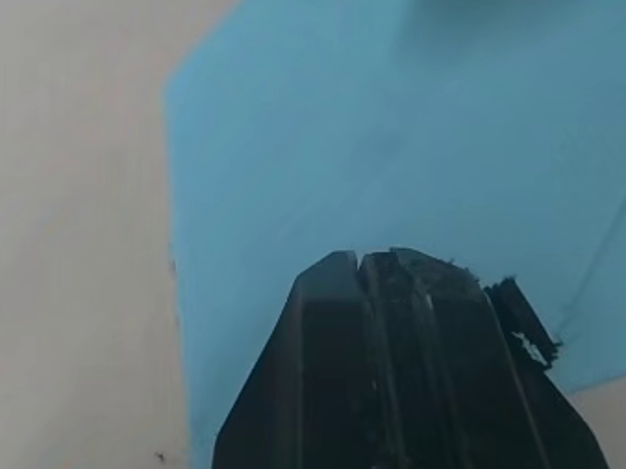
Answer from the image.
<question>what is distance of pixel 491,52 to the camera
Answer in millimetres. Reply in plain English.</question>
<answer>In this image, the depth of pixel 491,52 is roughly 115 mm.</answer>
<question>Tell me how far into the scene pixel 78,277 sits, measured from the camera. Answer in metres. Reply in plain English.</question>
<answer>The distance from the camera to pixel 78,277 is 0.113 m.</answer>
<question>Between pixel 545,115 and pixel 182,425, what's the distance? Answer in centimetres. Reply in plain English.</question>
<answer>The vector from pixel 545,115 to pixel 182,425 has a length of 6.9 cm.</answer>
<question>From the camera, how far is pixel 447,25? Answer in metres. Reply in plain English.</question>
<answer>Pixel 447,25 has a depth from the camera of 0.118 m.</answer>
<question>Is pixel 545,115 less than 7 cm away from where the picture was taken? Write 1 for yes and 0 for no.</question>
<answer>0</answer>
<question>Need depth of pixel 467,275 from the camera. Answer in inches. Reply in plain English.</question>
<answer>Looking through the camera, pixel 467,275 is about 3.1 in away.</answer>
